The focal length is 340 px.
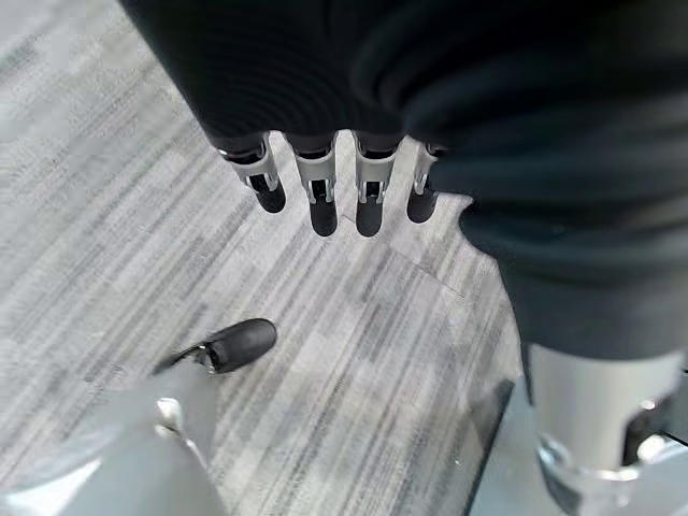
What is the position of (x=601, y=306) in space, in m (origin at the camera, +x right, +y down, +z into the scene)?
(0.047, 0.006, 0.062)

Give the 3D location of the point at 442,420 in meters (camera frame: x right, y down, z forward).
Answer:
(0.155, 0.238, 0.549)

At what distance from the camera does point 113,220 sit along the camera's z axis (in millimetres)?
474

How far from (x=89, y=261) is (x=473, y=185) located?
54.3cm

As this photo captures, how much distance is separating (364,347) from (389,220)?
0.235 meters

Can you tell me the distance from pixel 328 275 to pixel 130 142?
1.176 feet

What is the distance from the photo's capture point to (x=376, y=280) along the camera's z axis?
0.575 metres

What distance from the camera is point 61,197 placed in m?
0.460

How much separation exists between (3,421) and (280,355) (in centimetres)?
32.8

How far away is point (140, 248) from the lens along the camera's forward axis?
0.476 metres

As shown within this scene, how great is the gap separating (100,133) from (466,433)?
73.6cm

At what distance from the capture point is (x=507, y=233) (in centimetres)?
6.4

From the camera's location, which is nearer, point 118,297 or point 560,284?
point 560,284

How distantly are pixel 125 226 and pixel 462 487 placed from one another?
650mm

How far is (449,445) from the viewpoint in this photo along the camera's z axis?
21.38 inches

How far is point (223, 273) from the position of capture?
503 mm

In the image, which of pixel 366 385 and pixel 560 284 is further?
pixel 366 385

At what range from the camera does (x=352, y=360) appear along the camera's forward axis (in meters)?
0.532

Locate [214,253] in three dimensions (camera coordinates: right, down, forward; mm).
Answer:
(-203, -36, 505)

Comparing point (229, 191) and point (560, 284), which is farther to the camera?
point (229, 191)

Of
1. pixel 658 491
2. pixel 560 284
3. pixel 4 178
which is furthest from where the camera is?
pixel 4 178

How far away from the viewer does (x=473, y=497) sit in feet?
1.738

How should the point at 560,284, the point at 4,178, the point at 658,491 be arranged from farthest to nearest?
the point at 4,178, the point at 658,491, the point at 560,284
